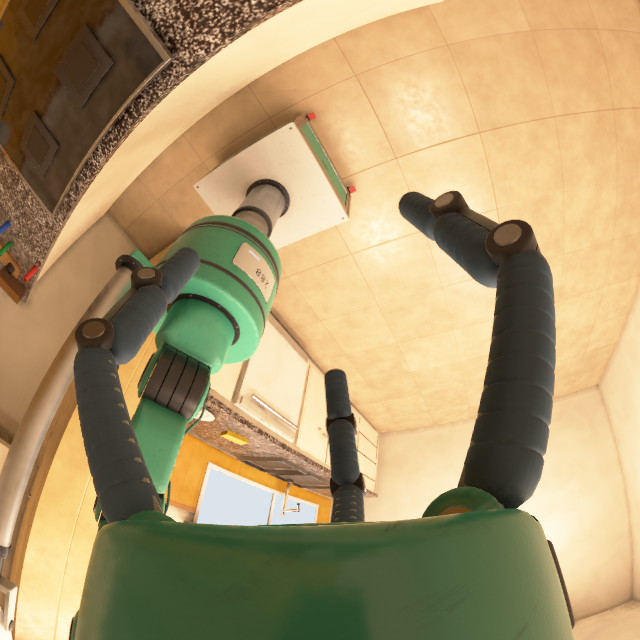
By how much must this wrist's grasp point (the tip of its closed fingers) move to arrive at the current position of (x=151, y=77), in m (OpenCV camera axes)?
(-0.305, -0.428, 0.180)

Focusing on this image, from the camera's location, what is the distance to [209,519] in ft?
5.653

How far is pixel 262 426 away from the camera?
1721 millimetres

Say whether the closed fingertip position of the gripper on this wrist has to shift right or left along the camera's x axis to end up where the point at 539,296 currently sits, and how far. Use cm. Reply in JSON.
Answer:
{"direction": "right", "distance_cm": 5.3}

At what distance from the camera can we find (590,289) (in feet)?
5.070

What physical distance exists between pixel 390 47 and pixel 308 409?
2338 mm

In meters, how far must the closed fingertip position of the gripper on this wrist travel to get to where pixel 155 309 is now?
0.087

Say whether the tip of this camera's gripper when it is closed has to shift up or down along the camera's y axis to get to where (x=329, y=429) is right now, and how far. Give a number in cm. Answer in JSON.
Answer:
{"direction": "down", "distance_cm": 8.3}

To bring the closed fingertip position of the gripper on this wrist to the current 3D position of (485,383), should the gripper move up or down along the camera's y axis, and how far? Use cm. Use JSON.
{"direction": "down", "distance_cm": 3.1}

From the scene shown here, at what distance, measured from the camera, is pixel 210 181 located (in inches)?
44.19

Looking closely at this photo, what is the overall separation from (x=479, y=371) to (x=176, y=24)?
9.616 ft

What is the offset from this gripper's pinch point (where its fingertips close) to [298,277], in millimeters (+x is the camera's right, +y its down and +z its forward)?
(-135, -258, 1730)

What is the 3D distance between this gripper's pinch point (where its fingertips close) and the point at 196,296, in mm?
517

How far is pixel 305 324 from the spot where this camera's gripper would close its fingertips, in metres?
2.068

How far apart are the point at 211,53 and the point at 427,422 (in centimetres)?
376.0

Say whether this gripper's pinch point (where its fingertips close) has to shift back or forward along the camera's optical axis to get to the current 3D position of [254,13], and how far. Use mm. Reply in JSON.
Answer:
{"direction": "forward", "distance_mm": 123}

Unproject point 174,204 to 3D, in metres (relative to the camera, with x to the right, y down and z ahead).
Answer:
(-0.894, -0.710, 1.560)

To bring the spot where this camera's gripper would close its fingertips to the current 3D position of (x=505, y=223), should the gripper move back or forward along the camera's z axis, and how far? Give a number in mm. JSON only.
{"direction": "back", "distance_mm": 98}

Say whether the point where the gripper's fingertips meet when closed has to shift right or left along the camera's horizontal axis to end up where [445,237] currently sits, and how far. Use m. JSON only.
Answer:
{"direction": "right", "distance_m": 0.048}

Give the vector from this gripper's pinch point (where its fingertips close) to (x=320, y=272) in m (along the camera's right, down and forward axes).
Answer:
(0.008, -0.282, 1.677)
